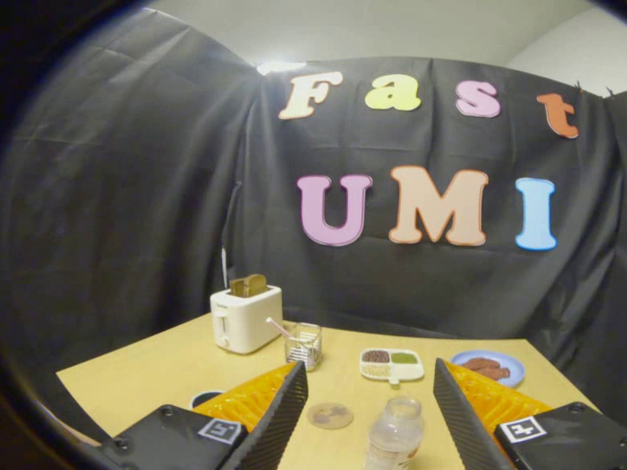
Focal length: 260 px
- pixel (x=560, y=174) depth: 624 mm
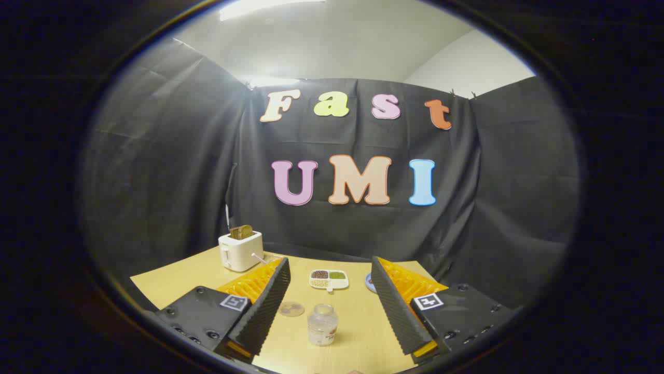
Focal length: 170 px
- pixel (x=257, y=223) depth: 1060 mm
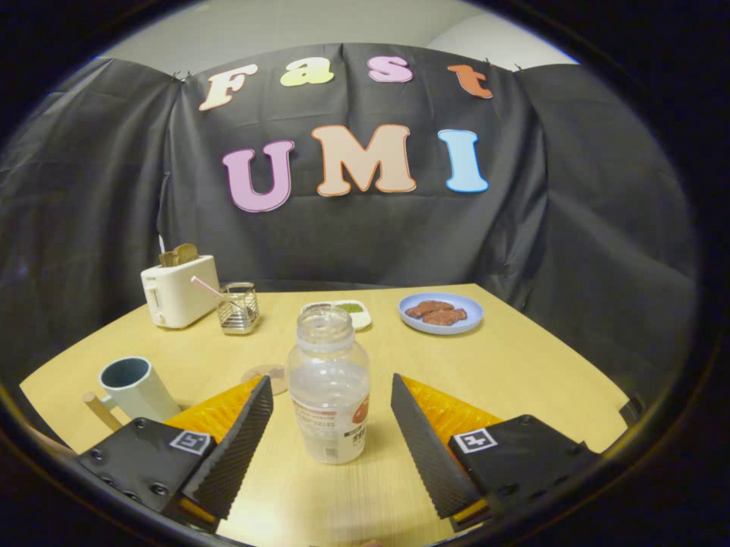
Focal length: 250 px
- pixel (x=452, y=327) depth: 424 mm
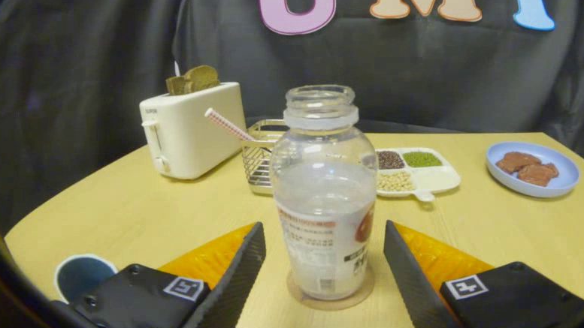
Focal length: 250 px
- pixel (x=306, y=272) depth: 154 mm
